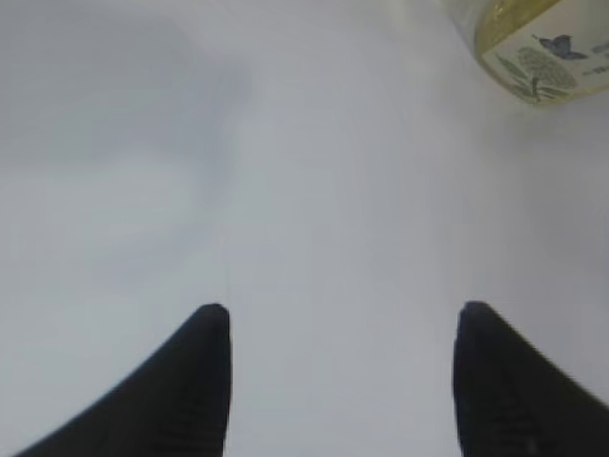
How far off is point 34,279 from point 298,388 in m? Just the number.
0.130
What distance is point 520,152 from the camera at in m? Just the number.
0.298
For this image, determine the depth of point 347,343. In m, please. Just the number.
0.297
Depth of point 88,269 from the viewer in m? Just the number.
0.287
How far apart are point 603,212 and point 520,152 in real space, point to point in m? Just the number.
0.052
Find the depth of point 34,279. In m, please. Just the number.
0.286
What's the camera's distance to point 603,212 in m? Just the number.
0.303
